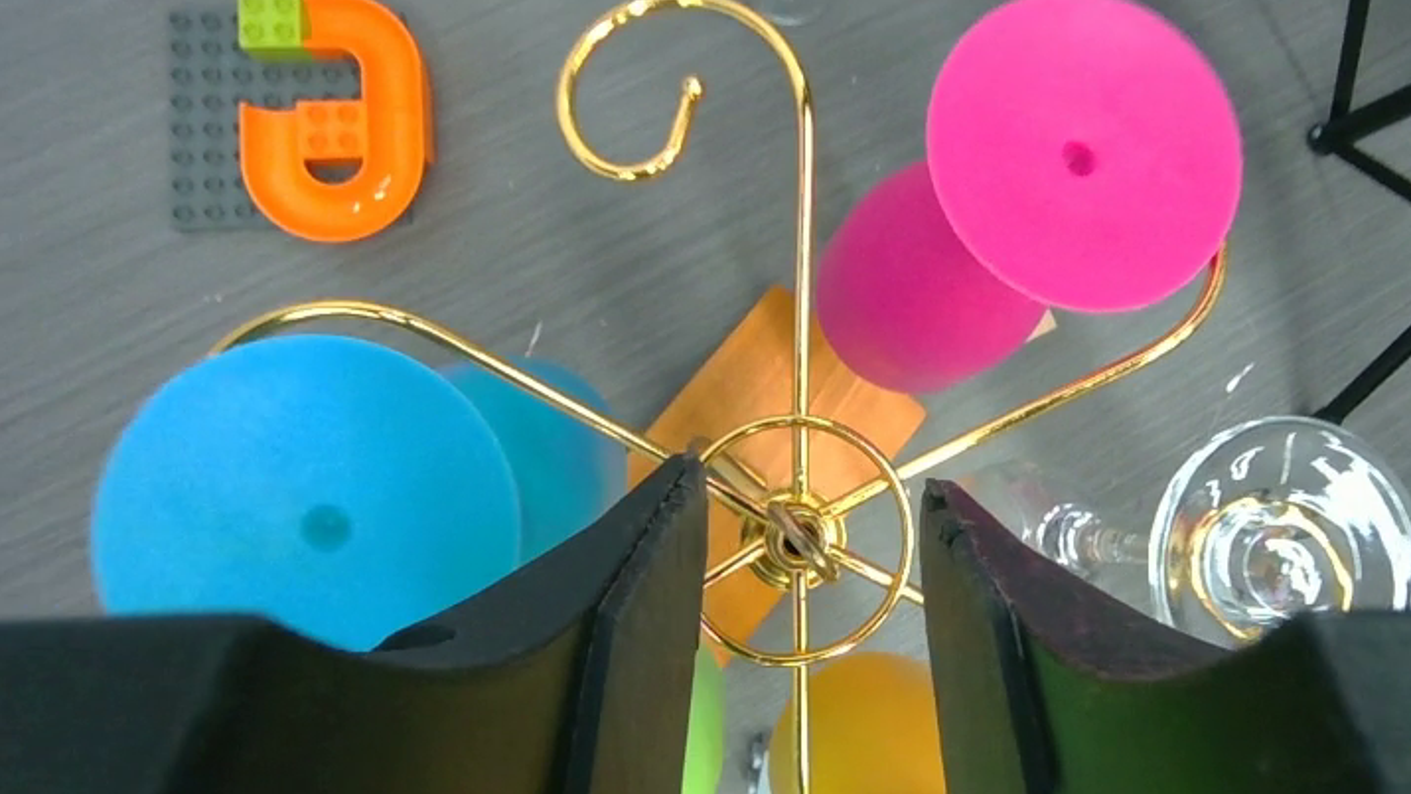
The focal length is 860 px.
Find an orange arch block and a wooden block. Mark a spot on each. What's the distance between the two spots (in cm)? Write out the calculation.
Orange arch block: at (370, 131), depth ≈ 47.5 cm
Wooden block: at (737, 392), depth ≈ 49.9 cm
Difference across the image ≈ 25.1 cm
Depth difference = 49.9 - 47.5 = 2.4 cm
Straight-line distance = √(difference across the image² + depth difference²) = √(25.1² + 2.4²) = 25.2 cm
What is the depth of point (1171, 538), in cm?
18.5
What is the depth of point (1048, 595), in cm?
8.7
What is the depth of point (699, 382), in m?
0.50
